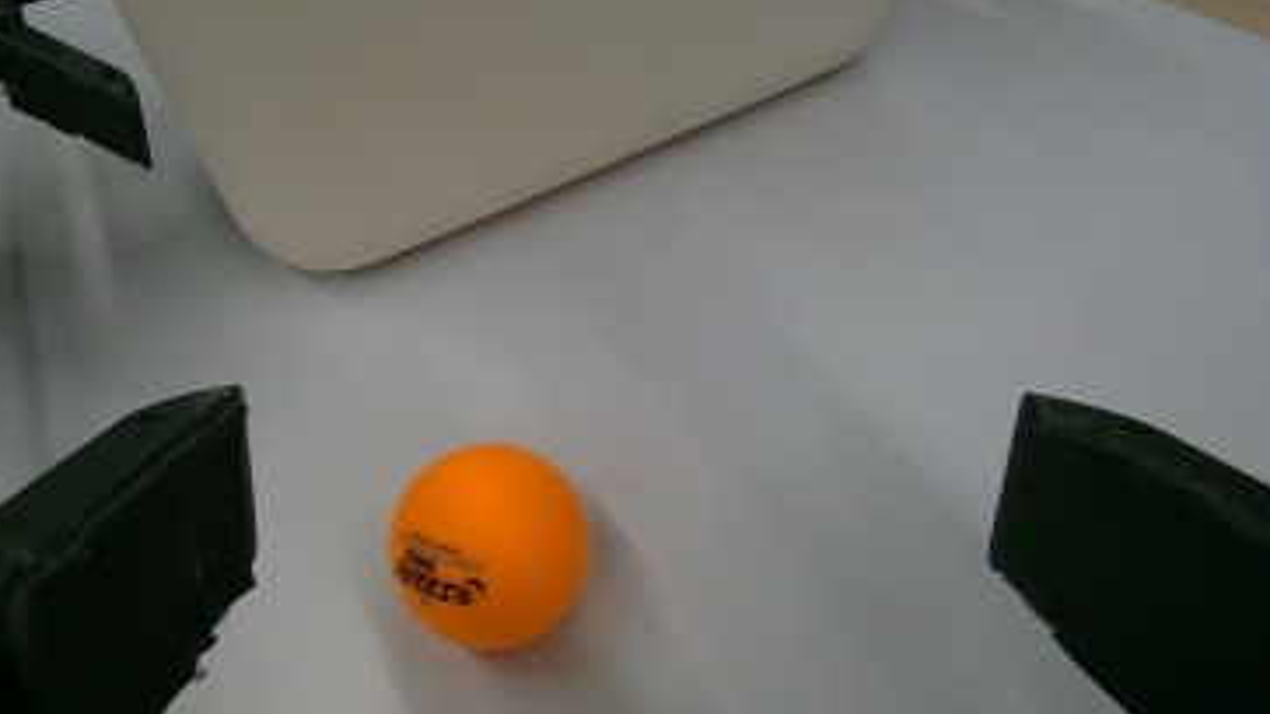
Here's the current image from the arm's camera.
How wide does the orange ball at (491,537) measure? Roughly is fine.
4 centimeters
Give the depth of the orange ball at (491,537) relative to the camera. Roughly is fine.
14 centimeters
